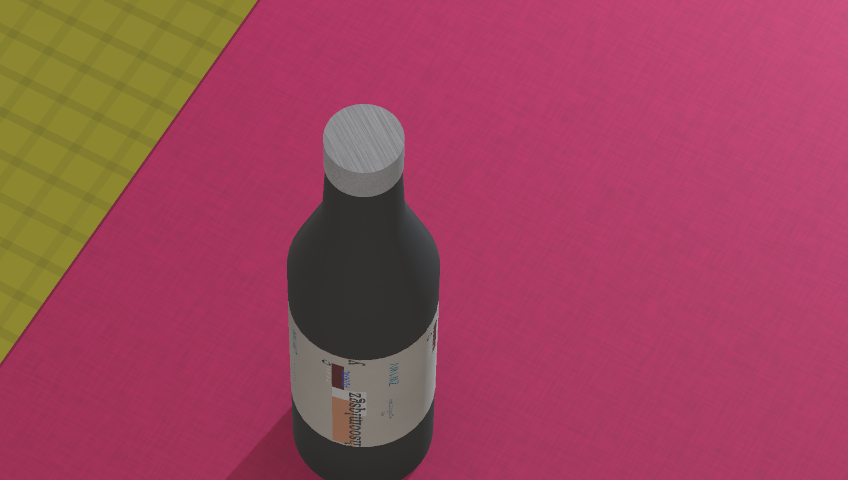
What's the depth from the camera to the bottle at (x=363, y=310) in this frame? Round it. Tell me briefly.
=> About 1.3 m.
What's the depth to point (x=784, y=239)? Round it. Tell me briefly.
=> 1.5 m or so.
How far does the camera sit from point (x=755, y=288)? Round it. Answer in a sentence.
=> The camera is 1.5 m from point (x=755, y=288).
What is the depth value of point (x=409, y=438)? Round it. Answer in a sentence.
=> That's 1.4 m.
